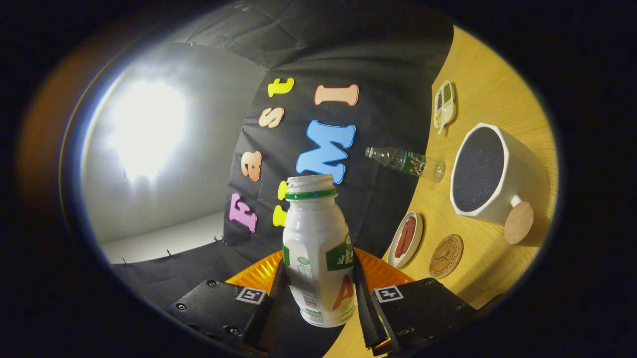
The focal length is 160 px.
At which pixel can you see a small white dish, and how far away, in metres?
(405, 239), 0.427 metres

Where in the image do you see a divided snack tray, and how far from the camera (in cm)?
(444, 105), 36.8 cm

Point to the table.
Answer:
(489, 89)

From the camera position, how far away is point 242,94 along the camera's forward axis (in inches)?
44.85

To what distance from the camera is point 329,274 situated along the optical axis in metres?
0.096

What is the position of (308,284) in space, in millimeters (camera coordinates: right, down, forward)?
(-10, 81, 96)

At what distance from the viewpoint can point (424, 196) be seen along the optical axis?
0.468 meters

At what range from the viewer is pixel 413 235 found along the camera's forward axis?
35.0 centimetres

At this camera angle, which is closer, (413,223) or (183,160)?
(413,223)

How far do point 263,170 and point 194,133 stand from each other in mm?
827

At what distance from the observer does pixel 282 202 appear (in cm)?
101.7

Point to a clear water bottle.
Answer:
(405,161)

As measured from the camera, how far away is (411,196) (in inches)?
27.94

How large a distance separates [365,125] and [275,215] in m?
0.842

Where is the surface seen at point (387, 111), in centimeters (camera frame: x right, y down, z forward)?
(33.7, -43.6, 71.2)

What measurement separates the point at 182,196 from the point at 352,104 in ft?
5.923

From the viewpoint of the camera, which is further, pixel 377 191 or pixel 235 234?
pixel 235 234

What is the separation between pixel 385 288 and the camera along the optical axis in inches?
2.51

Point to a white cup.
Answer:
(497,174)

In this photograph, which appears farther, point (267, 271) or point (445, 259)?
point (445, 259)

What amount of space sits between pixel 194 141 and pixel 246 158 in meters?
0.612

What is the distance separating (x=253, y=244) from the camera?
1143mm

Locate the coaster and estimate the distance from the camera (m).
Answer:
(446, 256), 0.205 m
